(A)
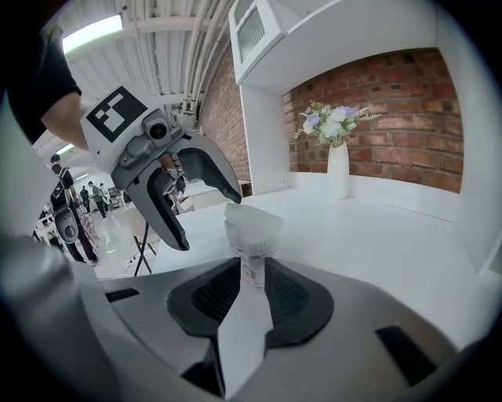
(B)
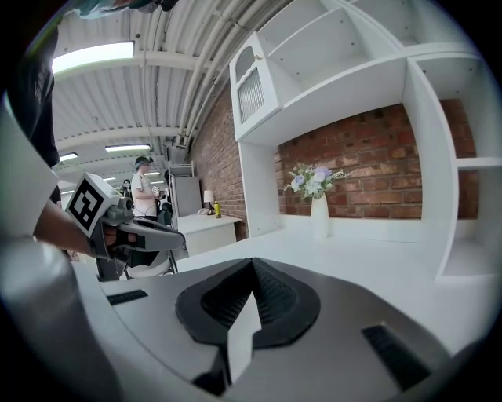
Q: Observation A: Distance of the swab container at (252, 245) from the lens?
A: 3.9 inches.
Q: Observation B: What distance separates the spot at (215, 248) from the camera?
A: 41.7 inches.
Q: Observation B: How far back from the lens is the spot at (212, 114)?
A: 65.4 inches.
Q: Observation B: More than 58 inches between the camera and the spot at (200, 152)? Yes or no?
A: Yes.
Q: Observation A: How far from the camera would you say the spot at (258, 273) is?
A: 4.6 inches.
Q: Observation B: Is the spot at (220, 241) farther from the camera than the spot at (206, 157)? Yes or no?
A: No.
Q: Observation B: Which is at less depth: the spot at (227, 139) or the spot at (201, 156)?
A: The spot at (227, 139).
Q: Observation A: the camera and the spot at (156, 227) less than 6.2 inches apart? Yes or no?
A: Yes.
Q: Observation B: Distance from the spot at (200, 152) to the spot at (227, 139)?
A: 50.0 inches.
